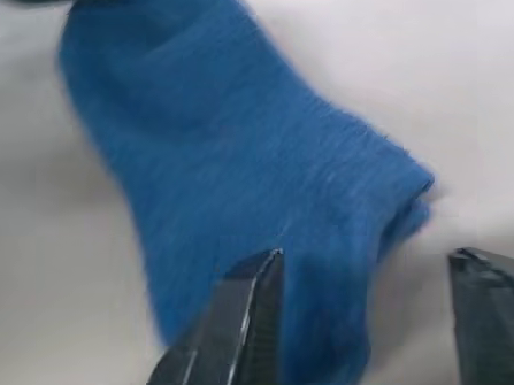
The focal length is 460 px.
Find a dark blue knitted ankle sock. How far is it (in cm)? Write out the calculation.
Pixel: (234, 164)
Endpoints: (146, 271), (311, 90)
Size in the image = sqrt((311 - 146)^2 + (271 - 90)^2) = 245 px
True size: about 7.9 cm
Depth = focal length * true size / size in the image = 460 * 7.9 / 245 = 14.8 cm
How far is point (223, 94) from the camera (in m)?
0.15
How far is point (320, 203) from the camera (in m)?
0.13
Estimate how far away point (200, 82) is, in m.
0.15
